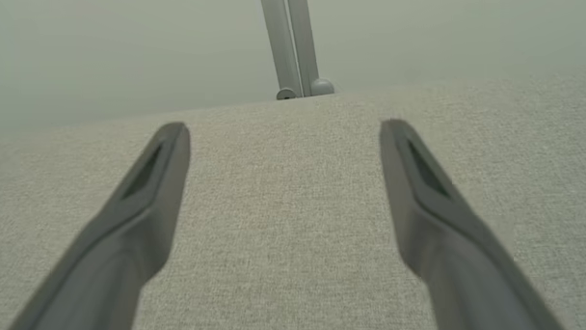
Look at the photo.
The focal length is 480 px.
Distance from point (x=315, y=296) to point (x=443, y=11)? Answer in m. Answer: around 0.506 meters
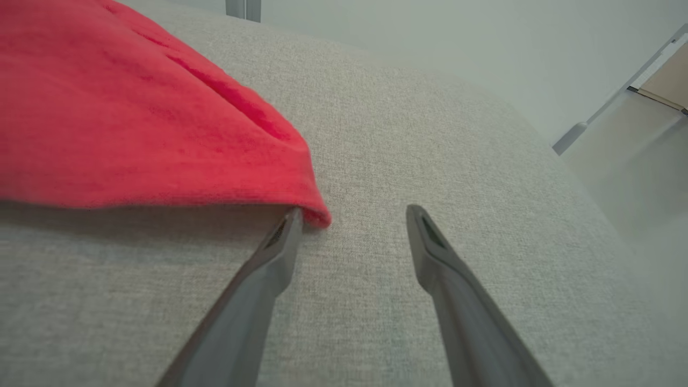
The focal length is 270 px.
Distance from point (x=79, y=293) to point (x=324, y=100)? Answer in m. Answer: around 0.184 meters
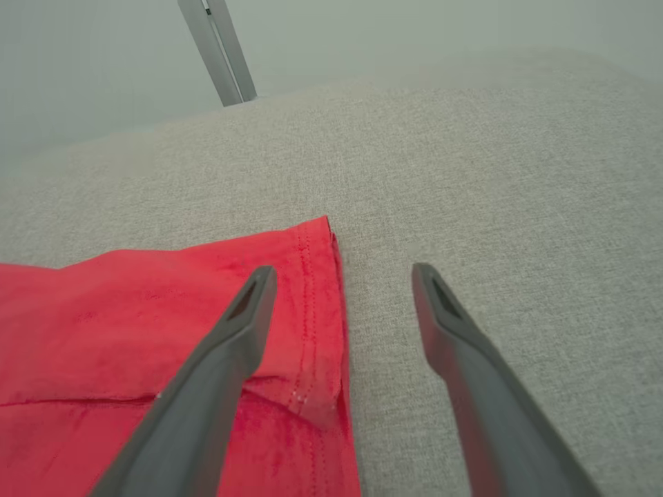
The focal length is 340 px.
Distance from point (x=661, y=473) to point (x=249, y=456)? Answer in m. Answer: around 0.152 meters
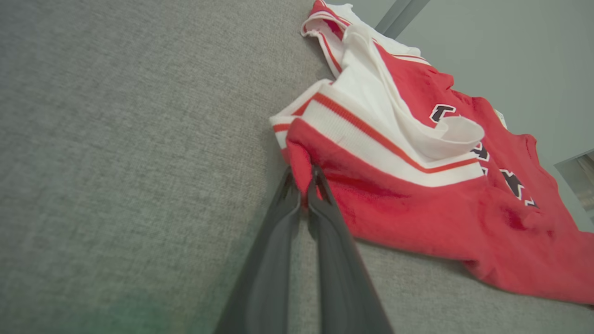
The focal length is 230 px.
Distance from point (x=406, y=116) to point (x=430, y=245)? Answer in m. Answer: around 0.076 meters
